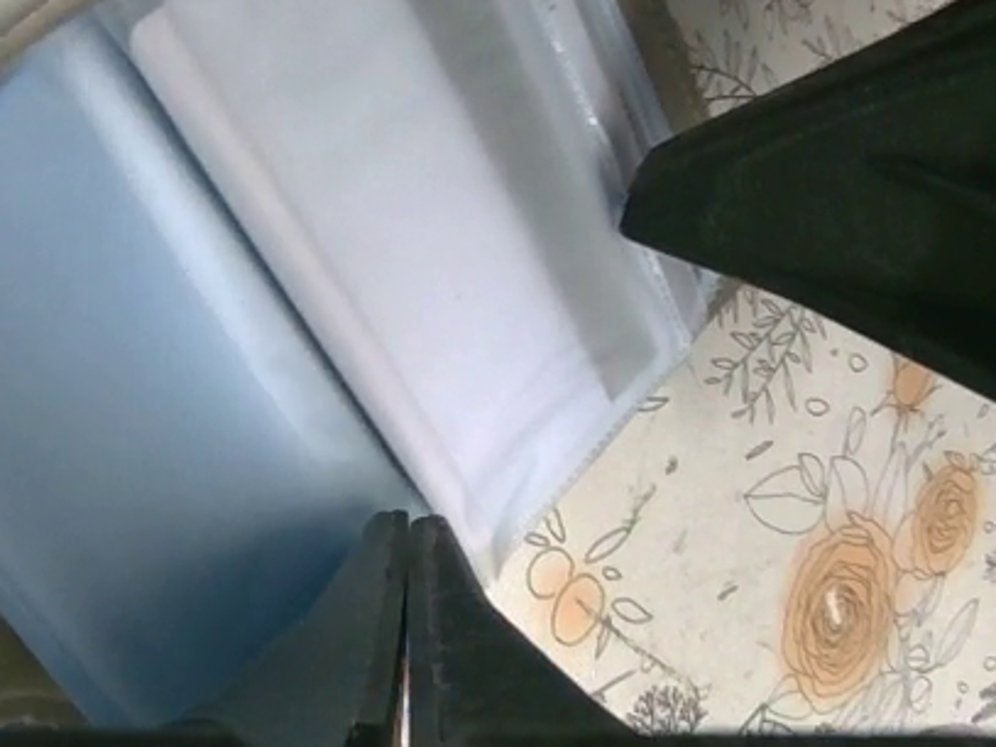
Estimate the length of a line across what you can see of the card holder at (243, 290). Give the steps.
Actual span ≈ 8.9 cm
Edge pixels: (100, 3), (503, 557)
Span in the image = √((503 - 100)² + (557 - 3)²) = 685 px
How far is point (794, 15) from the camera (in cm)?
19.8
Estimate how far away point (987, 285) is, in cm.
14.4
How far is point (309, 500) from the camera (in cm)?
13.1
